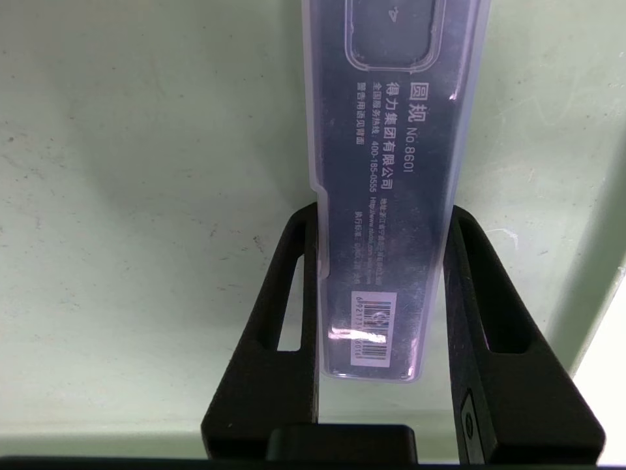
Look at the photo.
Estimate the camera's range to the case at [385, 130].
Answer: 9 centimeters.
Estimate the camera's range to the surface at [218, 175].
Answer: 12 centimeters.
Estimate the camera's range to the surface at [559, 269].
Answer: 13 centimeters.
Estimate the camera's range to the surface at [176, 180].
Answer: 12 centimeters.
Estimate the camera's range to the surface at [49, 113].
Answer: 11 centimeters.
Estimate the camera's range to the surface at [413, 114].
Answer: 9 centimeters.
